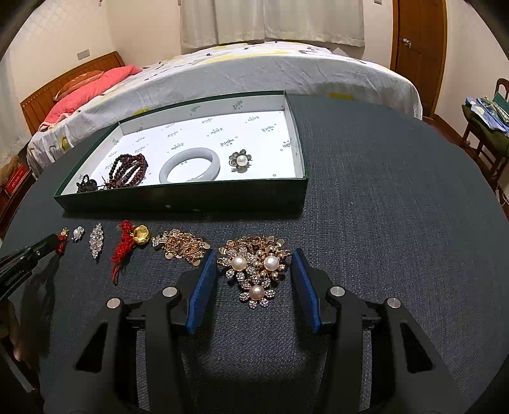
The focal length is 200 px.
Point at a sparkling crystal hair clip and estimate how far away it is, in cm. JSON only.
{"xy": [255, 260], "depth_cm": 12.2}
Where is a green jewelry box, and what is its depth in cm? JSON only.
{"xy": [234, 122], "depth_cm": 27.3}
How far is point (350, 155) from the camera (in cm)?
20.8
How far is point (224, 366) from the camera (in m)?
0.087
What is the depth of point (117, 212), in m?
0.177
